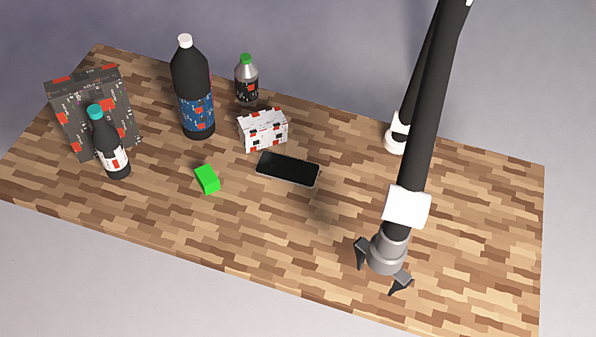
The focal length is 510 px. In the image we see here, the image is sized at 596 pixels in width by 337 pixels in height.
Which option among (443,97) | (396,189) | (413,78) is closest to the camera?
(396,189)

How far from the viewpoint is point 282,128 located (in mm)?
1304

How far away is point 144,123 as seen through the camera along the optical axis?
1.364 m

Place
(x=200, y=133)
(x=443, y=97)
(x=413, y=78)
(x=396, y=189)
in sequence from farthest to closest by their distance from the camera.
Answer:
(x=200, y=133) > (x=413, y=78) > (x=443, y=97) > (x=396, y=189)

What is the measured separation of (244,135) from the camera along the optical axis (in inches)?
50.04

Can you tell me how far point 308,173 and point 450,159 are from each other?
1.273 feet

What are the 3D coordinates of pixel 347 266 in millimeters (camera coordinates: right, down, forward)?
(114, 225, 1164)

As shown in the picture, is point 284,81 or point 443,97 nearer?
point 443,97

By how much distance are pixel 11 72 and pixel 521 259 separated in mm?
2505

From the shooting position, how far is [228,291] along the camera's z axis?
78.18 inches

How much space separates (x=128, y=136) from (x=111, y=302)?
0.921 metres

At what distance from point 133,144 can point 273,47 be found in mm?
1620

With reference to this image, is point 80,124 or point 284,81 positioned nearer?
point 80,124

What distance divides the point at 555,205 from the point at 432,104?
1.789 metres

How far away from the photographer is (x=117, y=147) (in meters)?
1.173

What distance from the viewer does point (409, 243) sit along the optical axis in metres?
1.206

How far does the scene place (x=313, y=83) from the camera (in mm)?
2653

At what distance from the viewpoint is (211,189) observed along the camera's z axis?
123.9 cm

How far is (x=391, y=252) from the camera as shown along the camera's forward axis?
0.851 metres

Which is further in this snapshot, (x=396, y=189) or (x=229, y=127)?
(x=229, y=127)

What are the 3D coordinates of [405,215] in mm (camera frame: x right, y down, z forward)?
(161, 70, 765)

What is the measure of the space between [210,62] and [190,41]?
64.13 inches

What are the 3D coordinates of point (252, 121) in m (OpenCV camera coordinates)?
(-0.115, -0.121, 1.294)
